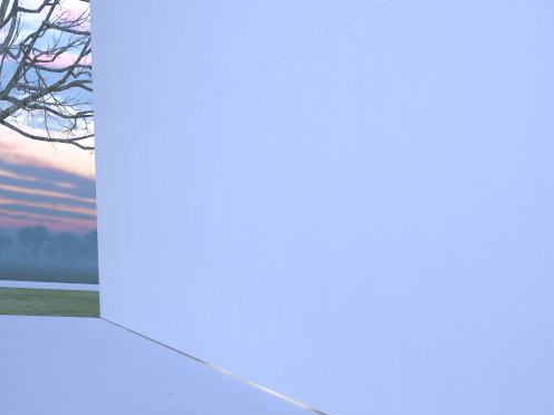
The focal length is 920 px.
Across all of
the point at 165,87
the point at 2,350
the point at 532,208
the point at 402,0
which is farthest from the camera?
the point at 165,87

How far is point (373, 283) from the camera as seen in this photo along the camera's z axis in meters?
3.36

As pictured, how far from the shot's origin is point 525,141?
8.37 feet

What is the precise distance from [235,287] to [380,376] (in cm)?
182

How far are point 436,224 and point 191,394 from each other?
5.50 ft

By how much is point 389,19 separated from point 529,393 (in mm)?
1466

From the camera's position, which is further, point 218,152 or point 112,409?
point 218,152

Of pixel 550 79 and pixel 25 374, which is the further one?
pixel 25 374

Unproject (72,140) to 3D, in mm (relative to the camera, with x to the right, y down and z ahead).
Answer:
(-2921, -830, 14936)

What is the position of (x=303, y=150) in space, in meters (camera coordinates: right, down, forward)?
(0.11, -0.21, 4.11)

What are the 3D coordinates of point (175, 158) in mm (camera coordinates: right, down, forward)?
(-608, -255, 6235)

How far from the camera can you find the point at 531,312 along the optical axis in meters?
2.42

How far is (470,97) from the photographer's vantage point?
2.84m

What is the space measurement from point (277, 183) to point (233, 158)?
2.29 feet

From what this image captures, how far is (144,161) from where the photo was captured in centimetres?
714

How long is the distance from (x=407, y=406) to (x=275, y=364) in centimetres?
136

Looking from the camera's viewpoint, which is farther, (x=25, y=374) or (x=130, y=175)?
(x=130, y=175)

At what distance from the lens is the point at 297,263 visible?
13.5ft

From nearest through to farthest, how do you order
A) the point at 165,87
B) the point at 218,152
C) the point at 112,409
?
1. the point at 112,409
2. the point at 218,152
3. the point at 165,87

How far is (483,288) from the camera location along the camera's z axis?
105 inches

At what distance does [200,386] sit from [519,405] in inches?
91.3

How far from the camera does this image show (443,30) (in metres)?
3.04

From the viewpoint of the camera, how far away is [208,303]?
5.46 metres
